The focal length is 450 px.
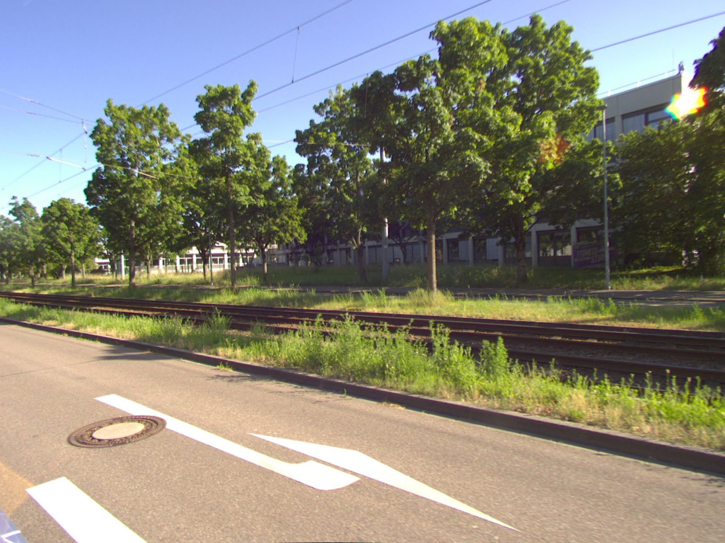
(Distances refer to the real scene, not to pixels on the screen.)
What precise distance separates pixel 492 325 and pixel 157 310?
1434 centimetres

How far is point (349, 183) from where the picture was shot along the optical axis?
1220 inches

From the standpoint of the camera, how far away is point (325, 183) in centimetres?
3096

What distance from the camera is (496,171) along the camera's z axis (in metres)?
14.4

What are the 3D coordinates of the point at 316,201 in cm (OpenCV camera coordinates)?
(-351, -515, 3414)

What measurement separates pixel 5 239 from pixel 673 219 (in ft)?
219

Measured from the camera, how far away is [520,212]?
24231 millimetres

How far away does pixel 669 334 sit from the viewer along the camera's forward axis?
396 inches

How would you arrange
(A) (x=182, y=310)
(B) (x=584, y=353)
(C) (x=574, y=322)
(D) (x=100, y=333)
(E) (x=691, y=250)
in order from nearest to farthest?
1. (B) (x=584, y=353)
2. (D) (x=100, y=333)
3. (C) (x=574, y=322)
4. (A) (x=182, y=310)
5. (E) (x=691, y=250)

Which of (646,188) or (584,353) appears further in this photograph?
(646,188)

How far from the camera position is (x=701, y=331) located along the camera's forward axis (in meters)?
9.72

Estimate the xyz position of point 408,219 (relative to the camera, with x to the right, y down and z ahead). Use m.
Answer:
(1.73, -1.92, 17.44)

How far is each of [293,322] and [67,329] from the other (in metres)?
6.19

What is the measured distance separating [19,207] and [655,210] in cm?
5661

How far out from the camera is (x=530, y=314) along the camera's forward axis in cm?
1285

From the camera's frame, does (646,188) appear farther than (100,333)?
Yes

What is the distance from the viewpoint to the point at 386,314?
14.7 metres

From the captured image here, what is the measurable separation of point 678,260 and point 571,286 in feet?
43.0

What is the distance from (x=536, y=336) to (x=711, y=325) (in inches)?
137

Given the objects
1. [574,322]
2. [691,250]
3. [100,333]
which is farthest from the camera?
[691,250]

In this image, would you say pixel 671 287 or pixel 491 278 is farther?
pixel 491 278

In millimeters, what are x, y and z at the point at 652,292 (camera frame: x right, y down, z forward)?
(12777, 892, 20909)

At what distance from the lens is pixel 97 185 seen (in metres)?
29.1
